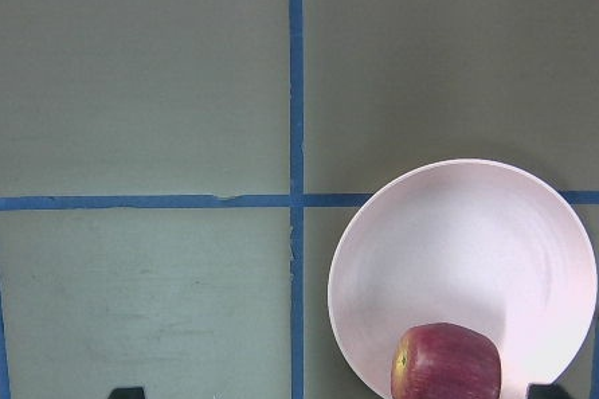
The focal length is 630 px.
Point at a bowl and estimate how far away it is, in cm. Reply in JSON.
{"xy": [468, 242], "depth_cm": 47.7}
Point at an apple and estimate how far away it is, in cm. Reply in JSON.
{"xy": [446, 367], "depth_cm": 42.2}
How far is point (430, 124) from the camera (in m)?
0.466
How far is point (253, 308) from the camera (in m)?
0.494
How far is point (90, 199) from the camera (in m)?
0.480
